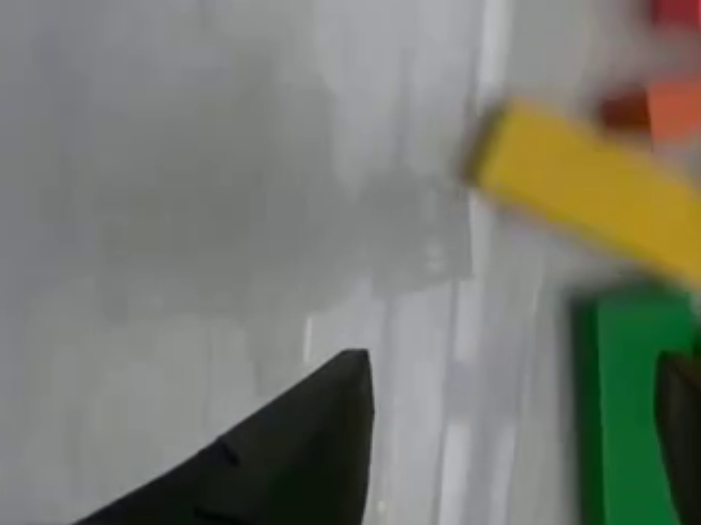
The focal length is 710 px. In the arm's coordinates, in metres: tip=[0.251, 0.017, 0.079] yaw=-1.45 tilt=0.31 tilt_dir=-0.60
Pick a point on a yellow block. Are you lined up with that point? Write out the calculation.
Yellow block: at (601, 194)
Where the gripper would land: (414, 294)
Gap right in the picture ≈ 0.047 m
Gap up in the picture ≈ 0.028 m
Picture right, in the arm's axes = (cos(yaw), sin(yaw)) = (cos(-1.45), sin(-1.45)) = (0.121, -0.993)
Picture up, in the arm's axes = (-sin(yaw), cos(yaw)) = (0.993, 0.121)
Move = gap right · picture right + gap up · picture up = 0.047 · (0.121, -0.993) + 0.028 · (0.993, 0.121) = (0.033, -0.043) m
Target = tip + move = (0.251, 0.017) + (0.033, -0.043) = (0.284, -0.026) m
Length of the move = √(0.033² + (-0.043)²) = 0.054 m
Lined up (within 0.02 m)? 0.054 ≥ 0.02, so no
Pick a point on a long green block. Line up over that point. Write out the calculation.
Long green block: at (625, 445)
Where the gripper would land: (414, 294)
Gap right in the picture ≈ 0.058 m
Gap up in the picture ≈ -0.043 m
Picture right, in the arm's axes = (cos(yaw), sin(yaw)) = (cos(-1.45), sin(-1.45)) = (0.121, -0.993)
Picture up, in the arm's axes = (-sin(yaw), cos(yaw)) = (0.993, 0.121)
Move = gap right · picture right + gap up · picture up = 0.058 · (0.121, -0.993) + (-0.043) · (0.993, 0.121) = (-0.036, -0.063) m
Target = tip + move = (0.251, 0.017) + (-0.036, -0.063) = (0.215, -0.046) m
Length of the move = √((-0.036)² + (-0.063)²) = 0.073 m
Lined up before the move (within 0.02 m)? 0.073 ≥ 0.02, so no
